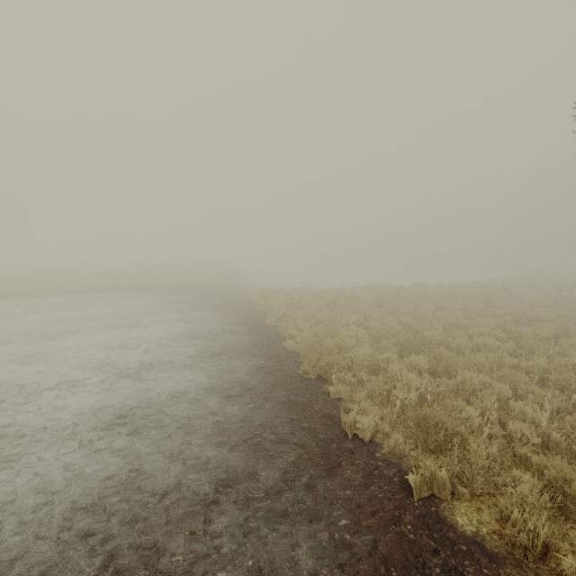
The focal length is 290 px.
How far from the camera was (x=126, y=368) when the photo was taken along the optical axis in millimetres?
7363

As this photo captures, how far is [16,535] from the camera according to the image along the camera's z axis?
123 inches

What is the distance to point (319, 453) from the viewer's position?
14.1 ft

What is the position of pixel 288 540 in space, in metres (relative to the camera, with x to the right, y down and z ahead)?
(0.00, 2.67, 3.04)

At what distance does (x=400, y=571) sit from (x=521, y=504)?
186cm

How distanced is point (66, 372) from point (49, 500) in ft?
14.8

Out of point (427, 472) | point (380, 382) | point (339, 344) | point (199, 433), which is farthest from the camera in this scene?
point (339, 344)

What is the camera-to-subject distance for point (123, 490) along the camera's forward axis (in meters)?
3.68

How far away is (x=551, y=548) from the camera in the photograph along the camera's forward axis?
276cm

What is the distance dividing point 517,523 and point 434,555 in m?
0.95

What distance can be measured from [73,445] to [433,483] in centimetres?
525

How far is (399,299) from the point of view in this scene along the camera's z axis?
1516cm

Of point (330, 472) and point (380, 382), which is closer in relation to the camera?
point (330, 472)

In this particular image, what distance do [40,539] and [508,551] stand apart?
4.87 metres

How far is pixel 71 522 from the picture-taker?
325 centimetres

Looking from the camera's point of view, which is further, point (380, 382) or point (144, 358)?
point (144, 358)

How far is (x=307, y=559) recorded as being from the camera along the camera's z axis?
2.86 metres

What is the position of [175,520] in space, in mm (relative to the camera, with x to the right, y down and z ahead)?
(-1283, 2643, 3271)

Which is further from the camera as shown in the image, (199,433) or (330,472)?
(199,433)

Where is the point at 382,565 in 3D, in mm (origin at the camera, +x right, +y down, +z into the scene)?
(911, 2689, 2789)

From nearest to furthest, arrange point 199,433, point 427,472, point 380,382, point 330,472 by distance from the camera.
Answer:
1. point 427,472
2. point 330,472
3. point 199,433
4. point 380,382
